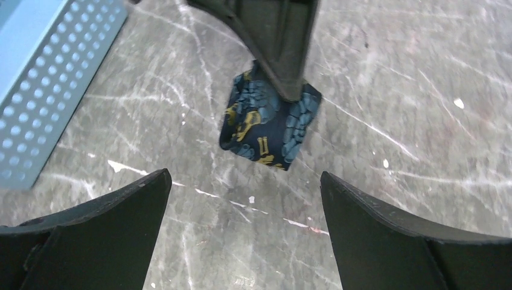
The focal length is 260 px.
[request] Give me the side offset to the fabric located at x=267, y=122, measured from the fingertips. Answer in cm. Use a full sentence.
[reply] Lining my fingers up with the fabric located at x=267, y=122 takes a sideways move of 1.5 centimeters right.
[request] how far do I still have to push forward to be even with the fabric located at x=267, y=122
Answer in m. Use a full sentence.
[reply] Looking down the gripper's axis, the fingertips are behind the fabric located at x=267, y=122 by 0.066 meters.
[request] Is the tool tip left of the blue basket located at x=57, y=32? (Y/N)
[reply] N.
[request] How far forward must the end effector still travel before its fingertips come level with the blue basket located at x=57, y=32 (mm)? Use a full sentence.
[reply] The blue basket located at x=57, y=32 lies ahead of the gripper tips, along the gripper axis, by 191 millimeters.
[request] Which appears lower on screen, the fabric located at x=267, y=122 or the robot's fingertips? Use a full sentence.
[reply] The robot's fingertips are lower in the camera image.
